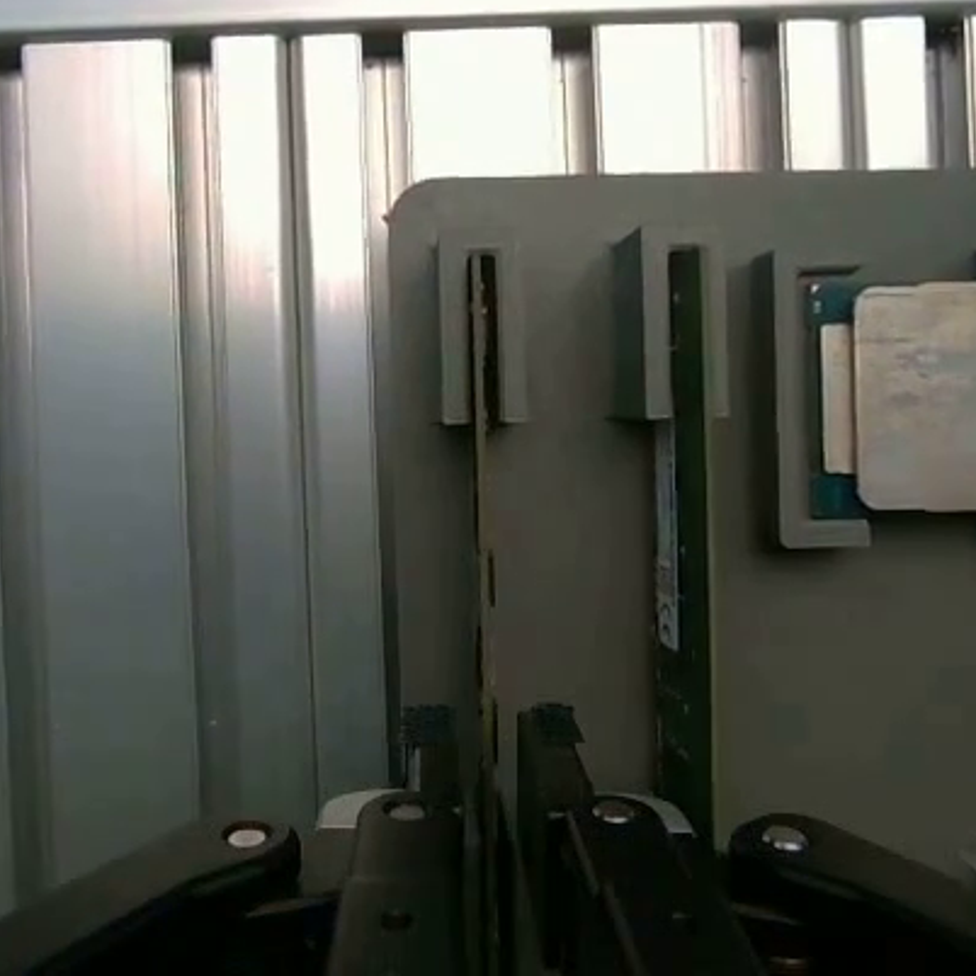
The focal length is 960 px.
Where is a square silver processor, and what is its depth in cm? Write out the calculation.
Pixel: (955, 396)
Endpoints: (962, 282), (962, 511)
Span in the image = 511 - 282 = 229 px
Real span: about 4.3 cm
Depth = focal length * real span / span in the image = 960 * 4.3 / 229 = 18.0 cm
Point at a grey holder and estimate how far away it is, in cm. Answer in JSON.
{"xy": [909, 688], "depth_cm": 19.3}
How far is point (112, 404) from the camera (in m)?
0.200
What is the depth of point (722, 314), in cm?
16.9
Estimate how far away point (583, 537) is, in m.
0.193
